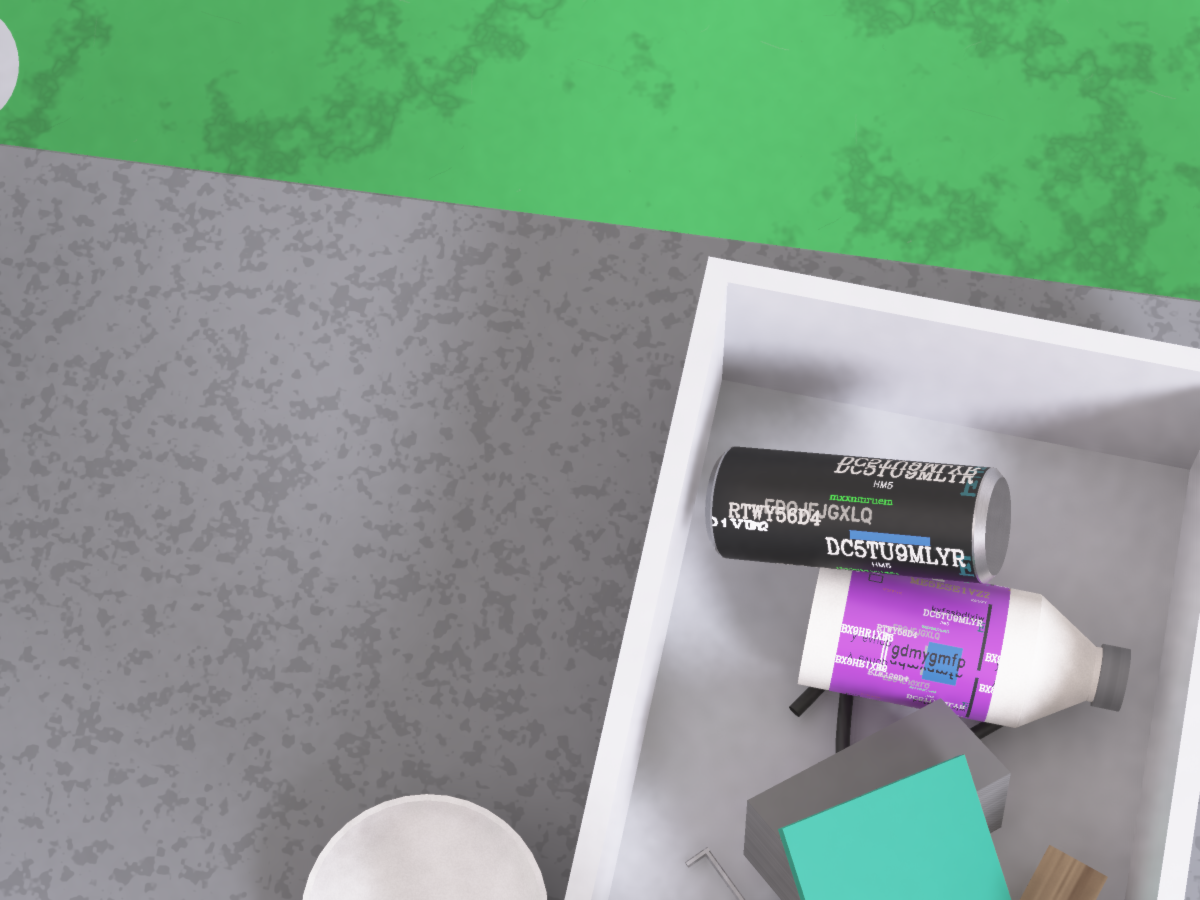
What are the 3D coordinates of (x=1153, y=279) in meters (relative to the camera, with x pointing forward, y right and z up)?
(2.329, 0.452, 0.139)

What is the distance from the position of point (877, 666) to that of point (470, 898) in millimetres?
221

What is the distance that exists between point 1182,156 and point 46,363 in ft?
3.964

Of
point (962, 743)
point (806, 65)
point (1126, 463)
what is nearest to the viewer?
point (962, 743)

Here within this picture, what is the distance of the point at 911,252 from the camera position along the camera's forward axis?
2.341 meters

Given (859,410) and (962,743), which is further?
(859,410)

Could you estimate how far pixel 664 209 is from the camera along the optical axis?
2.360 meters

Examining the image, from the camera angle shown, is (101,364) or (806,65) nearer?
(101,364)

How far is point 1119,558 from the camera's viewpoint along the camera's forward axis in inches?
55.31

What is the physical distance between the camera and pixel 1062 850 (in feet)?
4.435

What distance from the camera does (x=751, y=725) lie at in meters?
1.377

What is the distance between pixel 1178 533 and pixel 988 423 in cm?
10.8

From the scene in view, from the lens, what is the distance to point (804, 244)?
7.696ft

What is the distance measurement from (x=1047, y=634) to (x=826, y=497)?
0.124m

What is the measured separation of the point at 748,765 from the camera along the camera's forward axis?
1.370 m

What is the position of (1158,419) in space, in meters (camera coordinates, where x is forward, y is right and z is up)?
(1.373, 0.269, 0.015)

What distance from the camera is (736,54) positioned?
7.914 ft
